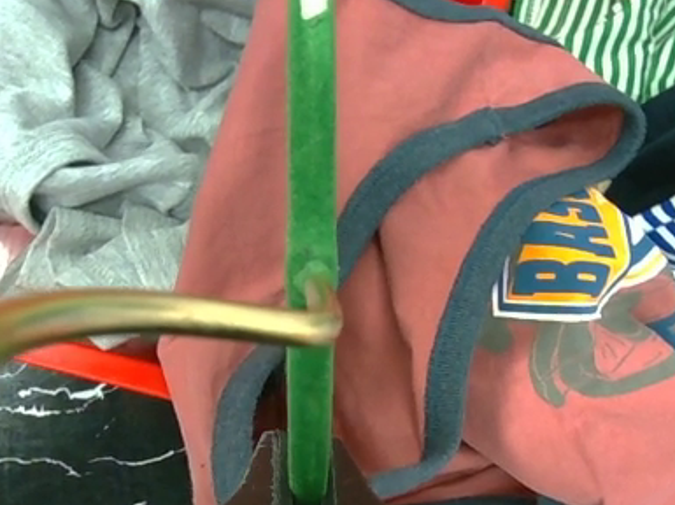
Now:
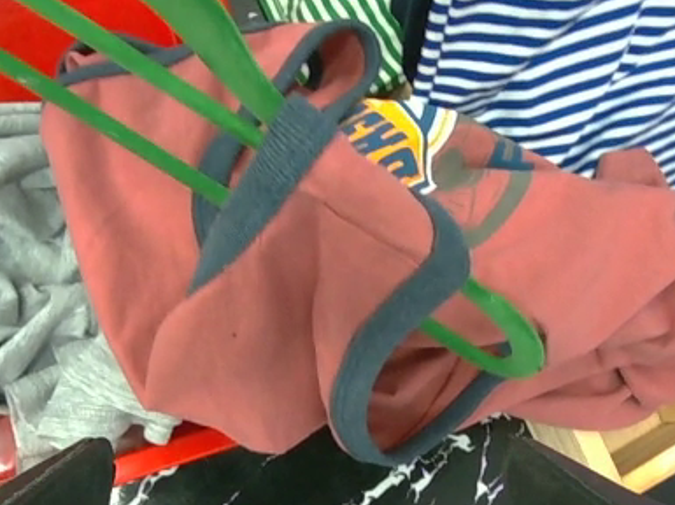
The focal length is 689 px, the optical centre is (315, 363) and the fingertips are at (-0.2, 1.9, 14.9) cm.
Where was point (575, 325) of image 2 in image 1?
out of view
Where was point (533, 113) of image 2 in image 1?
out of view
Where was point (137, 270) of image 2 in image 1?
[257, 203]
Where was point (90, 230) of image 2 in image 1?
[244, 128]
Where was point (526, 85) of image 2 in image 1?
out of view
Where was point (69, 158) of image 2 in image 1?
[273, 42]
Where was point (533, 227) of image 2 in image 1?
[653, 412]
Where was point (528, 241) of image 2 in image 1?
[641, 423]
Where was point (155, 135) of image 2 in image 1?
[371, 85]
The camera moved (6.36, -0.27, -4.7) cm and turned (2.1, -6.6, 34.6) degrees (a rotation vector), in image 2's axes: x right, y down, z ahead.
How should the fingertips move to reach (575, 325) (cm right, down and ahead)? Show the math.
In image 1: out of view, so can't triangulate
Depth by eye: about 33.9 cm
Right of the camera = (x - centre x) * depth / focal length = (575 - 315) * 33.9 / 689 = 12.8 cm
Down from the camera = (y - centre y) * depth / focal length = (325 - 363) * 33.9 / 689 = -1.9 cm
Offset = (right, down, depth) - fingertips = (12.8, -1.9, 33.9) - (-0.2, 1.9, 14.9) = (13.0, -3.8, 19.0) cm
Would closing now pinch that exact spot? no
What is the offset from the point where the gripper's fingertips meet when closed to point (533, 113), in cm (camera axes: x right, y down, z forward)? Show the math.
In image 1: out of view, so can't triangulate
Depth by eye: about 33.5 cm
Right of the camera: about 10.7 cm
Down from the camera: about -12.3 cm
Offset = (right, down, depth) - fingertips = (10.7, -12.3, 33.5) - (-0.2, 1.9, 14.9) = (10.9, -14.2, 18.6) cm
Would closing now pinch that exact spot? no
